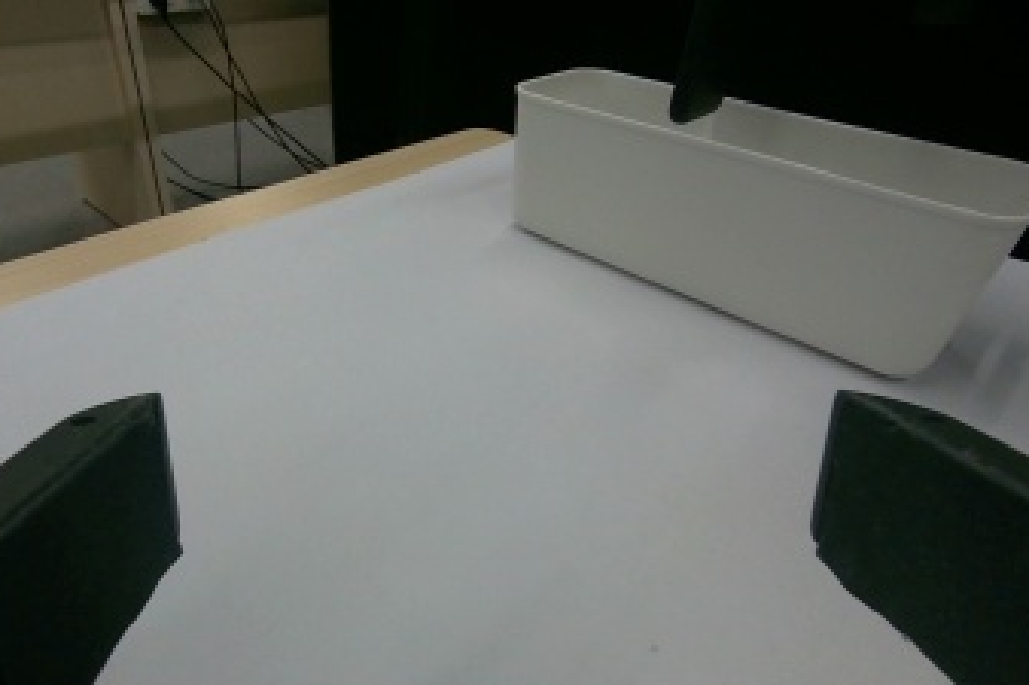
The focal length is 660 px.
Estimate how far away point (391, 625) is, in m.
0.213
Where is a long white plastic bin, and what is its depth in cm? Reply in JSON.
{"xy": [838, 229], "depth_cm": 31.7}
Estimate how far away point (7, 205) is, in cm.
201.8
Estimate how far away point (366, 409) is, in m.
0.301
